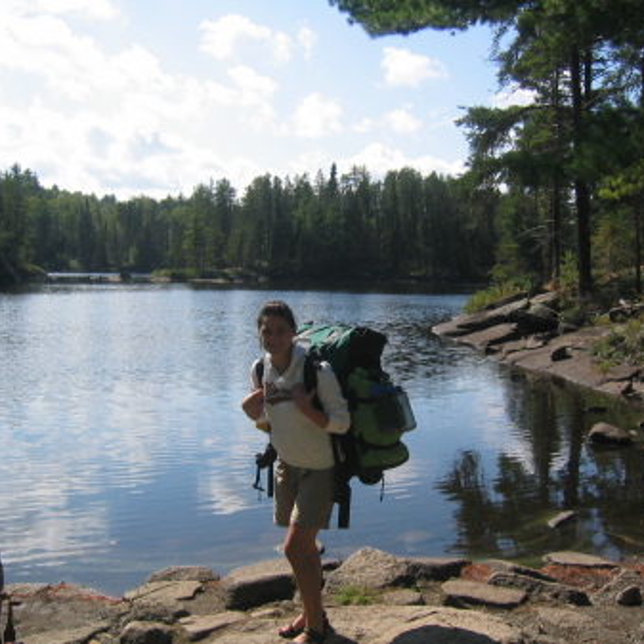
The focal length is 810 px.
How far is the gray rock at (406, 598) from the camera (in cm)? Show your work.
Opposite edges: (382, 598), (422, 596)
Physical size ≈ 28.9 cm
Apparent size = √((422 − 382)² + (598 − 596)²) = 40 px
Distance from the camera = focal length × physical size / apparent size = 810 × 28.9 / 40 = 585.2 cm
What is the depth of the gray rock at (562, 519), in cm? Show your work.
Opposite edges: (548, 527), (573, 510)
Physical size ≈ 33.8 cm
Apparent size = √((573 − 548)² + (527 − 510)²) = 30 px
Distance from the camera = focal length × physical size / apparent size = 810 × 33.8 / 30 = 912.6 cm
